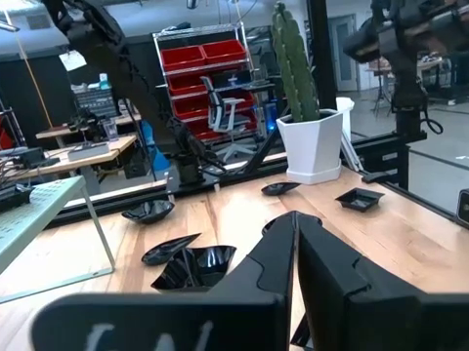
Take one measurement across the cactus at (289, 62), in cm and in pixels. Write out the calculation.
Actual span ≈ 5.6 cm
Edge pixels: (279, 65), (306, 59)
Span in pixels = √((306 − 279)² + (65 − 59)²) = 28 px
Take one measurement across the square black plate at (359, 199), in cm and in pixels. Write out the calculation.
Actual span ≈ 6.6 cm
Edge pixels: (341, 195), (376, 203)
Span in pixels = √((376 − 341)² + (203 − 195)²) = 36 px
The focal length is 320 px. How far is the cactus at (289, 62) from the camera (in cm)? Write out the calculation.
Distance from the camera = focal length × actual span ÷ span in pixels = 320 × 5.6 ÷ 28 = 64.0 cm
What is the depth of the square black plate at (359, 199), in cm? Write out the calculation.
Distance from the camera = focal length × actual span ÷ span in pixels = 320 × 6.6 ÷ 36 = 58.7 cm
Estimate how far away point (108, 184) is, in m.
1.985
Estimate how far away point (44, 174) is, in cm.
159.2
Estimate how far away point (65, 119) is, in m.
3.435
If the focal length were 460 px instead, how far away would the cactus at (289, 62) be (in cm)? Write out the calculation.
Distance from the camera = focal length × actual span ÷ span in pixels = 460 × 5.6 ÷ 28 = 92.0 cm
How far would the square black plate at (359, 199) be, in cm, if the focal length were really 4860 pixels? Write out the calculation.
Distance from the camera = focal length × actual span ÷ span in pixels = 4860 × 6.6 ÷ 36 = 891.0 cm
